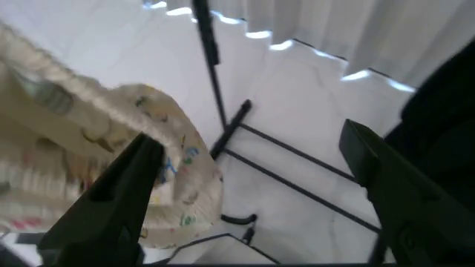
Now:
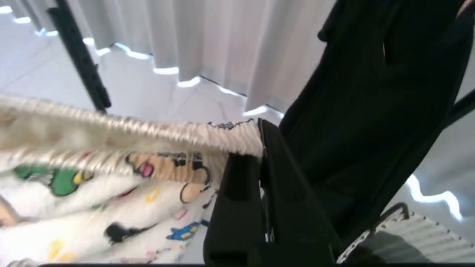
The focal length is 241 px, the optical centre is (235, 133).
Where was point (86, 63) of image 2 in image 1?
[205, 15]
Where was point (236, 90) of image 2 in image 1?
[334, 53]
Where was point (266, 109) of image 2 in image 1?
[368, 73]
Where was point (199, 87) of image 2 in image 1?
[291, 51]
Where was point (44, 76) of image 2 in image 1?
[150, 46]
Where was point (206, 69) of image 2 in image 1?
[301, 31]
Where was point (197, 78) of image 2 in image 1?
[289, 41]
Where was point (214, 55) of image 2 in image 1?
[312, 13]
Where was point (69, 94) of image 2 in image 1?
[171, 61]
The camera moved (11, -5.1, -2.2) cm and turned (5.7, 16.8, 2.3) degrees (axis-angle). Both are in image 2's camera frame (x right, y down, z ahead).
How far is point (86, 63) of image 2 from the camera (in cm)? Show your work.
Same point in image 1: (205, 15)
Lens distortion: small
Without the rotation = (205, 15) rotated by (-5.7, -16.8, -2.3) degrees = (127, 38)
Parallax in x = 127 - 86 = 41 px
Pixels from centre = 127 - 235 = -108 px
Depth = (focal length * move right - pixels from centre * move ahead) / parallax = (241 * 11 - (-108) * (-2.2)) / 41 = (2651 - 237.6) / 41 = 2413.4 / 41 = 58.9 cm
